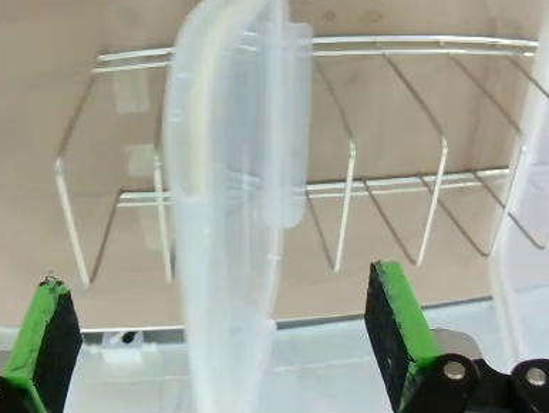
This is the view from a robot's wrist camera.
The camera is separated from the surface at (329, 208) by 33 cm.
